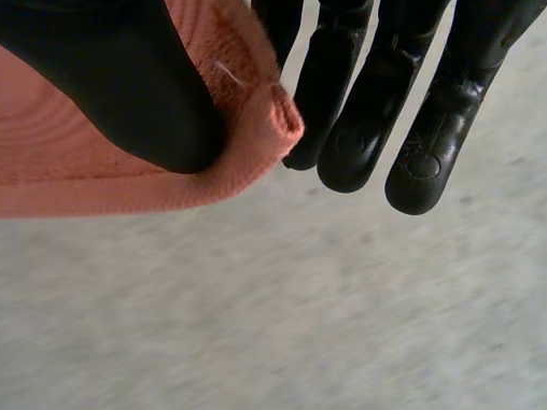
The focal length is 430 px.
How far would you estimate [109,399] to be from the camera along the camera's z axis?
512 mm

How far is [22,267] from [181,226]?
18.3 cm

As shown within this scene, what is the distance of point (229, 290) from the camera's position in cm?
55.6

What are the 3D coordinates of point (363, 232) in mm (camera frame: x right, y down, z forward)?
(131, 41, 615)

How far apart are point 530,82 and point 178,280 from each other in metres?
0.663

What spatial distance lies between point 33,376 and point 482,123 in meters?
0.724

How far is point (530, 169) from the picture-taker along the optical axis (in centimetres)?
71.2

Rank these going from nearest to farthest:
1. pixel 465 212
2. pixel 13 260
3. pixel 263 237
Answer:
pixel 13 260 < pixel 263 237 < pixel 465 212

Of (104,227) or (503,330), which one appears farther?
(503,330)

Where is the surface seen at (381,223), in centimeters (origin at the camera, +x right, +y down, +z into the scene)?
(16.0, 2.7, 62.3)

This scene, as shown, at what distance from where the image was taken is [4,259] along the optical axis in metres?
0.480

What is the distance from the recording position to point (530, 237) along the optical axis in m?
0.712

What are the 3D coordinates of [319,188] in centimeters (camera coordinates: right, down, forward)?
(6.4, -2.3, 59.4)

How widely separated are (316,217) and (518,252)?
0.378 meters

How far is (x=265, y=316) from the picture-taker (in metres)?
0.570

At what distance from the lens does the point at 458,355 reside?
66.6 cm

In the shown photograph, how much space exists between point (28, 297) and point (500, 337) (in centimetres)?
69.6

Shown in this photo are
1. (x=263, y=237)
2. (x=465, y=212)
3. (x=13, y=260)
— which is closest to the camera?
(x=13, y=260)

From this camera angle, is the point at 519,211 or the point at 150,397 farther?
the point at 519,211

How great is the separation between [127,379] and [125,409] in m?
0.037

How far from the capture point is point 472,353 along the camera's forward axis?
674 mm

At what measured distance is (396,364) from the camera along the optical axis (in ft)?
2.071

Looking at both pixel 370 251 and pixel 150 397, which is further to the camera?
pixel 370 251
